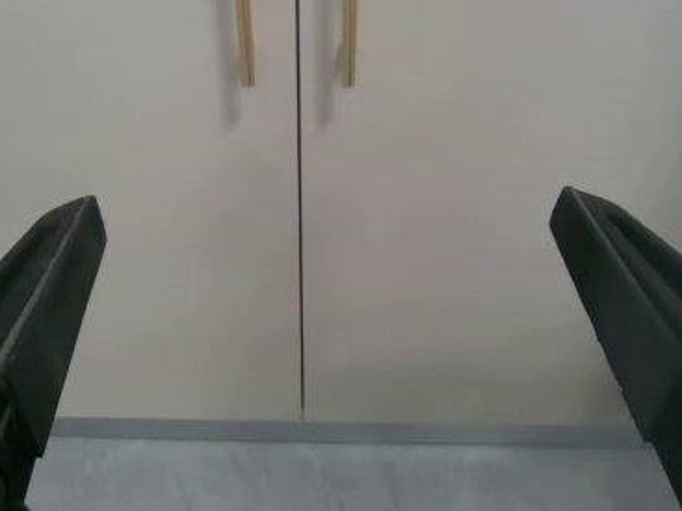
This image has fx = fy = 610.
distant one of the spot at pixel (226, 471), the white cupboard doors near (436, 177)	The spot at pixel (226, 471).
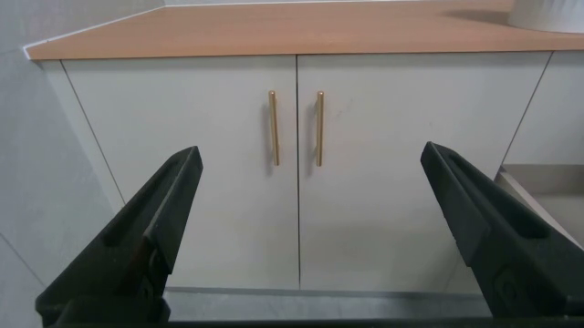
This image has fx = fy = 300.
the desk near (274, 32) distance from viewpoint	20 inches.
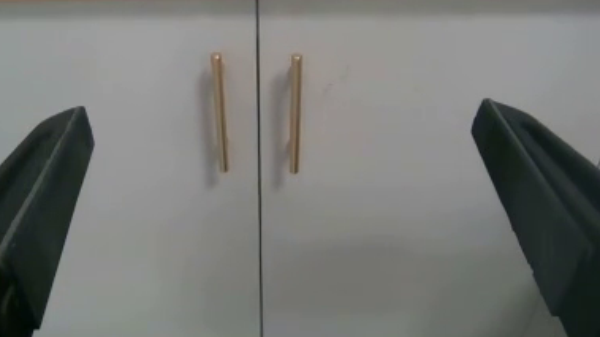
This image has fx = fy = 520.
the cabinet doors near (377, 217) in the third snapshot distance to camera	26 inches.
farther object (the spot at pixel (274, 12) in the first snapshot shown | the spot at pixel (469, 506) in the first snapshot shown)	The spot at pixel (469, 506) in the first snapshot shown.
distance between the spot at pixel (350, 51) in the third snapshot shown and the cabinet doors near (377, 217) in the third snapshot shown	9 inches.
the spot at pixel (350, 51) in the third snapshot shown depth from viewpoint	20 inches.
